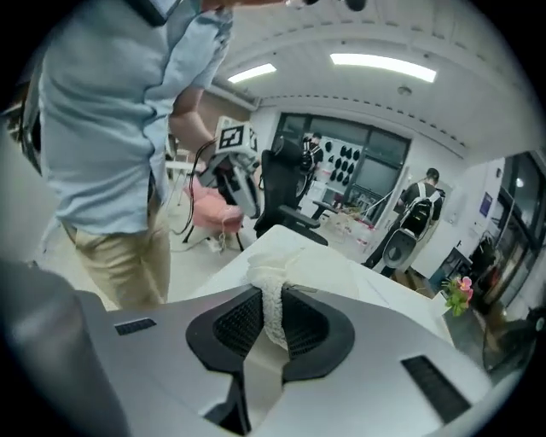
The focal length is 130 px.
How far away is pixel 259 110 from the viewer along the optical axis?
339.5 cm

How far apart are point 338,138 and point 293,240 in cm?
350.8

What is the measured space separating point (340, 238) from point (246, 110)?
179.13 inches

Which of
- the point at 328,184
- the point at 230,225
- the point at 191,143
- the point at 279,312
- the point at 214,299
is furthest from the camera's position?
the point at 328,184

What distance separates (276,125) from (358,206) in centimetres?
327.8

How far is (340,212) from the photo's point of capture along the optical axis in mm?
2504

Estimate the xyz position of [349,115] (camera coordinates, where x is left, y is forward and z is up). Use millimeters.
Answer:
(-1753, 2241, 2459)

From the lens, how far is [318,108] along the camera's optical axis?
2.51 metres

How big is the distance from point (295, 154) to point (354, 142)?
2708 mm

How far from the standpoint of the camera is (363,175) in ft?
8.27

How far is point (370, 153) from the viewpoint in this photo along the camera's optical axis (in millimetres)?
2331

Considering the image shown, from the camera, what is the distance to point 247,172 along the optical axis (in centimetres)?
27.6

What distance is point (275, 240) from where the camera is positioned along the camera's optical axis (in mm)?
338

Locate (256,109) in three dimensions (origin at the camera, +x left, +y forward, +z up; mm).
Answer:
(572, 3421, 3653)

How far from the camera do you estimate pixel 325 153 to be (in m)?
2.95

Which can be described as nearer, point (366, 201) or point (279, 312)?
point (279, 312)

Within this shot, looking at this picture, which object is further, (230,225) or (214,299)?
(230,225)

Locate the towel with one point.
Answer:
(275,271)
